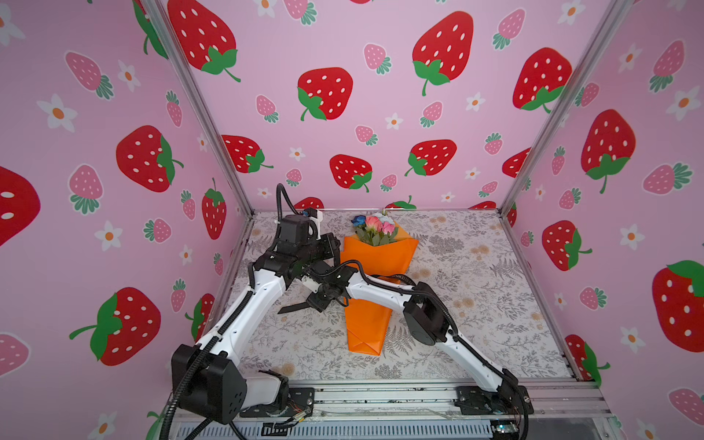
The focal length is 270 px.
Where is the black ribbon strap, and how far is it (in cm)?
(306, 305), 94.7 cm
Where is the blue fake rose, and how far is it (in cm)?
(358, 220), 113.9 cm
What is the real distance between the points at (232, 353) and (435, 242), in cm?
89.1
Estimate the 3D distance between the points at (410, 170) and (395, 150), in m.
0.12
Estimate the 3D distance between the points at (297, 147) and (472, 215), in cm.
82.4
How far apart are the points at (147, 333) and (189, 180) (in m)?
0.43
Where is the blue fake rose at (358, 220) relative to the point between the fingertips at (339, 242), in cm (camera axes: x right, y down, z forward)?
5.2, -8.6, 33.1
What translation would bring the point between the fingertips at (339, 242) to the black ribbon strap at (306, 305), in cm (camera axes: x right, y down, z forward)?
-12.9, 22.8, 13.9
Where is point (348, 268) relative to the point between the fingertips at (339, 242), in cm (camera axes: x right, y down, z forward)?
2.9, 7.2, -6.4
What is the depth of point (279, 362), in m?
0.83
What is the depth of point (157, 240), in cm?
72.5
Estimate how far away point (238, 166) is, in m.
1.09
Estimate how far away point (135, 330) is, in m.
0.65
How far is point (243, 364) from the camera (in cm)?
82.5
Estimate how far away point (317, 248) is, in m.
0.69
